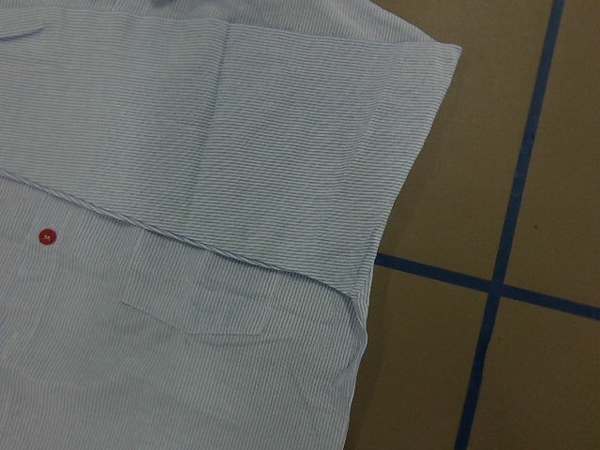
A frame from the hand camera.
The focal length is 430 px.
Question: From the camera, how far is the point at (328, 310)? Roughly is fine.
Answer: around 339 millimeters

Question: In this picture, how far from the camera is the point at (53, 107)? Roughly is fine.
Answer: around 351 millimeters

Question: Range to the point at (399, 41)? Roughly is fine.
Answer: around 363 millimeters

